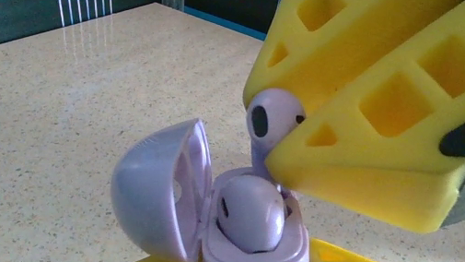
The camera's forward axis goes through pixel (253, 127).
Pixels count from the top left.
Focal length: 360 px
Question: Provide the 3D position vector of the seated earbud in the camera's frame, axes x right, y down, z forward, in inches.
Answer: (0.0, 0.6, 2.5)

